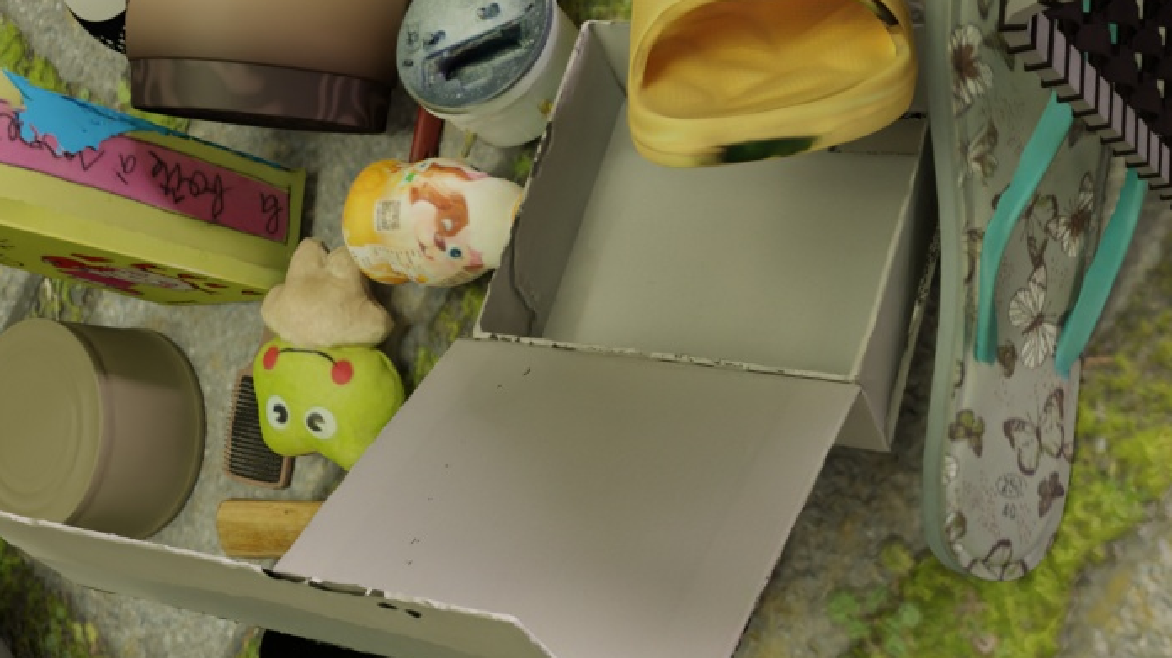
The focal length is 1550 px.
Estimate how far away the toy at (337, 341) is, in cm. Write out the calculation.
Edges: (340, 248), (340, 469)
Physical size ~ 11.4 cm
Size in the image = 469 - 248 = 221 px
Distance from the camera = focal length * physical size / size in the image = 1550 * 11.4 / 221 = 80.0 cm
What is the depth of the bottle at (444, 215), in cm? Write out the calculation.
Edges: (342, 222), (514, 222)
Physical size ~ 8.3 cm
Size in the image = 514 - 342 = 172 px
Distance from the camera = focal length * physical size / size in the image = 1550 * 8.3 / 172 = 74.8 cm
